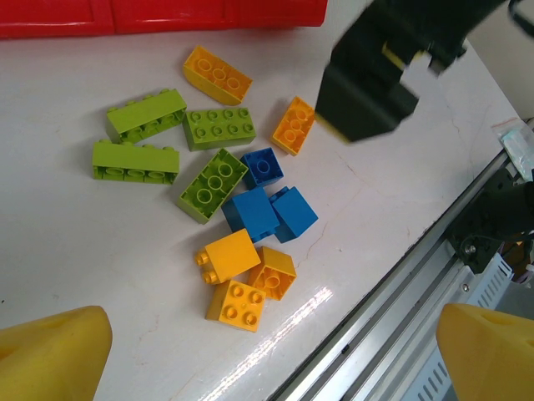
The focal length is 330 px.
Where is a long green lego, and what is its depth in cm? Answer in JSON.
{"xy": [209, 191], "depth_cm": 27.8}
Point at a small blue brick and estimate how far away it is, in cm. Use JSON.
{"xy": [249, 210], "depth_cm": 27.9}
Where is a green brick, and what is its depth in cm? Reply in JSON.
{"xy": [125, 162], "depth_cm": 24.8}
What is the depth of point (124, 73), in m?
0.301
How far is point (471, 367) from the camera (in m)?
0.079
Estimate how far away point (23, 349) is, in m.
0.068
